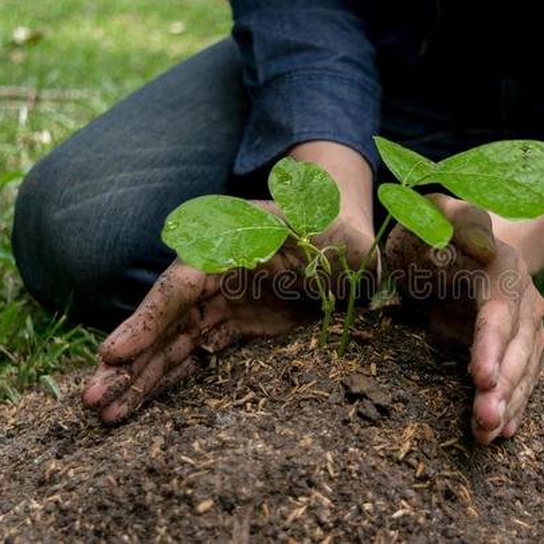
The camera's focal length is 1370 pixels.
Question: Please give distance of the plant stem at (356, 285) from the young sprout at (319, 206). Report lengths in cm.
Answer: Approximately 7.3 centimetres

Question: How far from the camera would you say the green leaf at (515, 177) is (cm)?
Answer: Approximately 75.1 centimetres

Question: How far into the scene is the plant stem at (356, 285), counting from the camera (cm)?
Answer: Approximately 84.5 centimetres

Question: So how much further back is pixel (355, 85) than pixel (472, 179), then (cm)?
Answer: Approximately 30.5 centimetres

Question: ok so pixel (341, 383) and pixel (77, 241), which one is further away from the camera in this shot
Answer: Pixel (77, 241)

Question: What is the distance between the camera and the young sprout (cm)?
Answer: Approximately 79.3 centimetres

